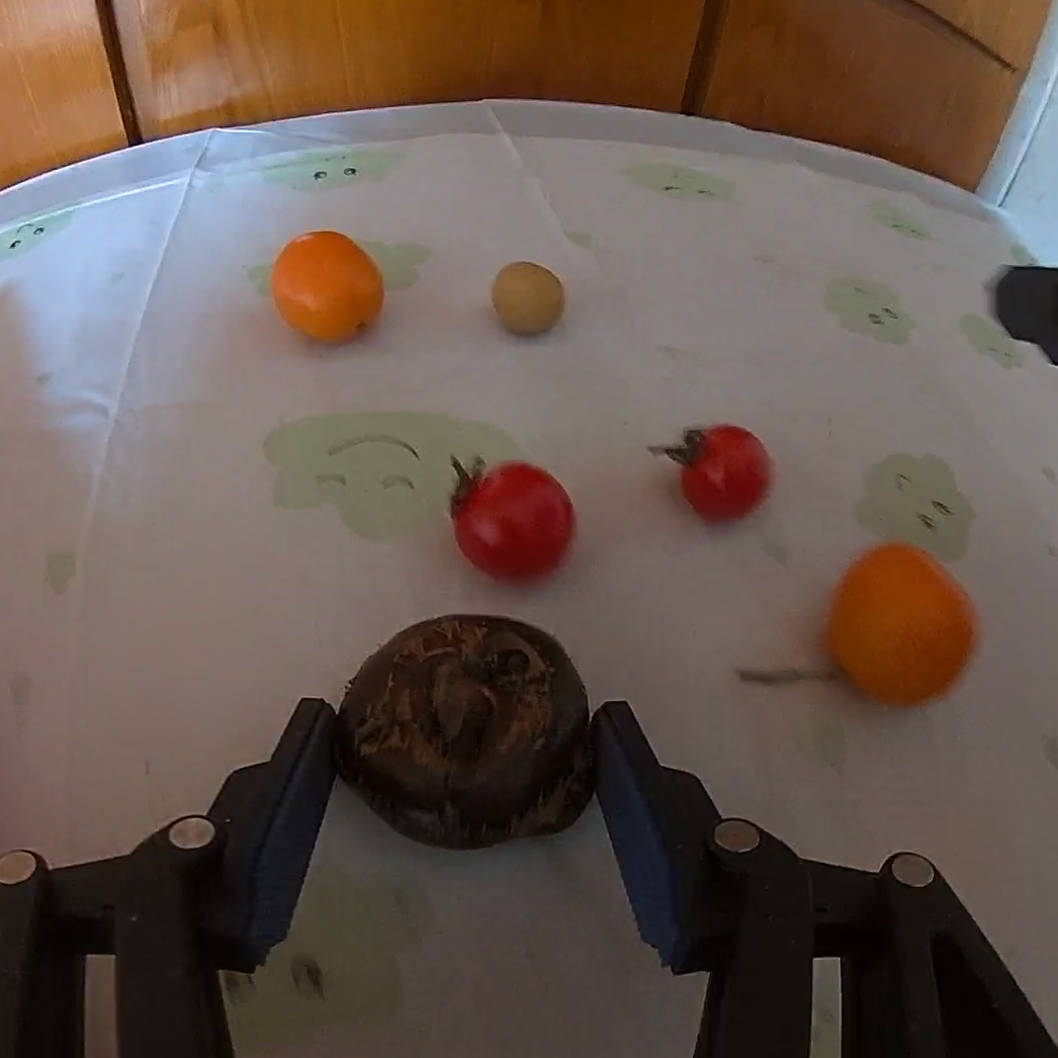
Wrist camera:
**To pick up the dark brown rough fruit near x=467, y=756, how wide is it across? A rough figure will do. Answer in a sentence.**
It measures about 5 cm.

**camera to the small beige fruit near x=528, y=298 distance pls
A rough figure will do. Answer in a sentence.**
The camera is 19 cm from the small beige fruit near x=528, y=298.

